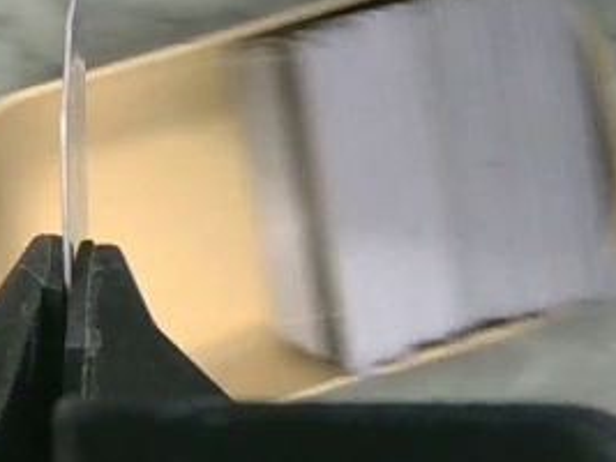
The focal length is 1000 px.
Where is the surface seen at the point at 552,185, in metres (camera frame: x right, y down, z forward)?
(0.061, -0.012, 0.275)

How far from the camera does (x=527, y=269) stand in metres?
0.28

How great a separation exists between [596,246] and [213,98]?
0.11m

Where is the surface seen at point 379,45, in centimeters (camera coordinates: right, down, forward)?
(1.7, -4.7, 25.7)

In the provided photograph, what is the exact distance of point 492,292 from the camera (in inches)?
10.79

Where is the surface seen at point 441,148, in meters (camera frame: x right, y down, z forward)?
(0.033, -0.021, 0.265)

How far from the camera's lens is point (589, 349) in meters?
0.35

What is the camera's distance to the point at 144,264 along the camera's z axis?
0.991 feet

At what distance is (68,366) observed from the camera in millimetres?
95

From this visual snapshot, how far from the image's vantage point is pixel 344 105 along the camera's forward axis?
25.6cm

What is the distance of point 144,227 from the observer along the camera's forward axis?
0.30 metres

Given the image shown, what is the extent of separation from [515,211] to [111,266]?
0.542 ft

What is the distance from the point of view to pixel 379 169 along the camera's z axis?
0.26 meters

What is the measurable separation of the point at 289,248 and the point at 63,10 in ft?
0.32

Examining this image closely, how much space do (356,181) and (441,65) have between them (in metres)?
0.04

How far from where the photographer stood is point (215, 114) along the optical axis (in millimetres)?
301
